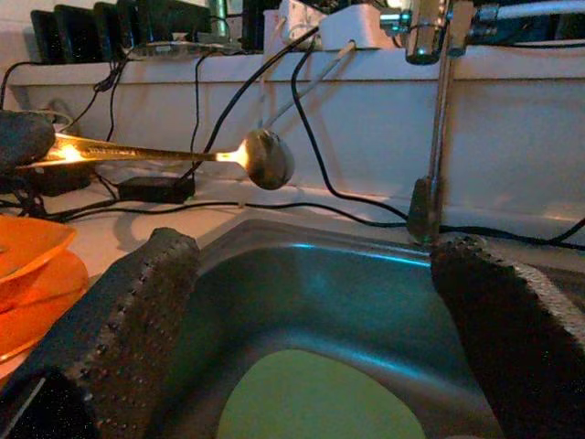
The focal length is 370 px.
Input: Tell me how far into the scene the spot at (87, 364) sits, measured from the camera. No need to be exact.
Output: 2 inches.
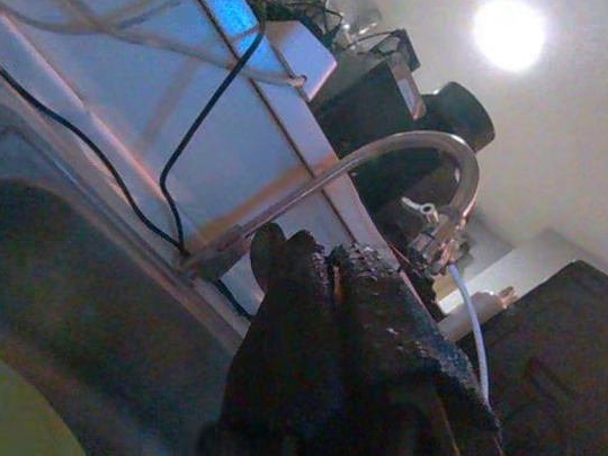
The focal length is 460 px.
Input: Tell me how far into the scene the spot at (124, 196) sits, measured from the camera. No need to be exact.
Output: 19 inches.
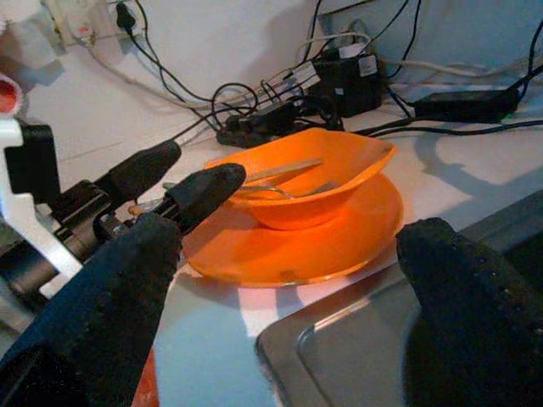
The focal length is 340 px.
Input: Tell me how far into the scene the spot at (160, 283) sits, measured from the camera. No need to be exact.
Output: 3 inches.
